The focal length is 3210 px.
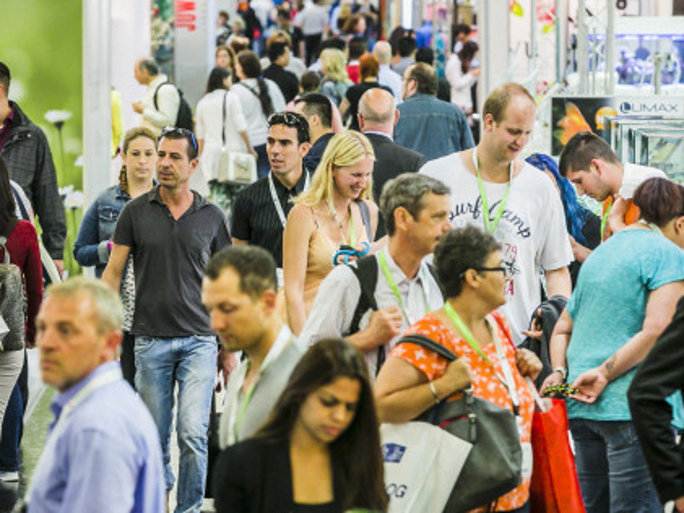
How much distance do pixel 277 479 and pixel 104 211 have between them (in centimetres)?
873

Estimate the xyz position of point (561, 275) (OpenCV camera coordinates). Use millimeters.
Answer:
(857, 73, 12550)

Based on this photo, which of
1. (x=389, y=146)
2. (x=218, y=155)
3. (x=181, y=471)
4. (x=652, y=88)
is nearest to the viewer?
(x=181, y=471)

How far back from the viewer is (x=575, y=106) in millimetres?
30093

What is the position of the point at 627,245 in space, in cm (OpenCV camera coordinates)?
(96, -4, 1076)

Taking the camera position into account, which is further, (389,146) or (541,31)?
(541,31)

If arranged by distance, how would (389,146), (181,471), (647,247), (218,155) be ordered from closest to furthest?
(647,247) < (181,471) < (389,146) < (218,155)

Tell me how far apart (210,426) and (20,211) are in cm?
142

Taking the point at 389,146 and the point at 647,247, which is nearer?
the point at 647,247

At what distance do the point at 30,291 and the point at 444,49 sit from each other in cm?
4149

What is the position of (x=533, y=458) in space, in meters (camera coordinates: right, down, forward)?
(0.55, 0.58, 9.27)

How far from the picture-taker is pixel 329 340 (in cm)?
716

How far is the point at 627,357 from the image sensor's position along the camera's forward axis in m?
10.6

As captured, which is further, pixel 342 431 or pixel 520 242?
pixel 520 242

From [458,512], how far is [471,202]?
12.0 feet

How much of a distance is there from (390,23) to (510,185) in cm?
5836

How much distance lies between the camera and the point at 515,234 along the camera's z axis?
12197 millimetres

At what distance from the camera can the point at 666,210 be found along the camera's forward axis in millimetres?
10891

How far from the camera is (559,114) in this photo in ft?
99.6

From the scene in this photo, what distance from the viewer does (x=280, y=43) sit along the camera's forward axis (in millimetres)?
32808

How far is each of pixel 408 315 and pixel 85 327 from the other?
2709 millimetres

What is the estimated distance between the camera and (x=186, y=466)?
44.9 feet

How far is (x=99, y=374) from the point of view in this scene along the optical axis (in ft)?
23.4
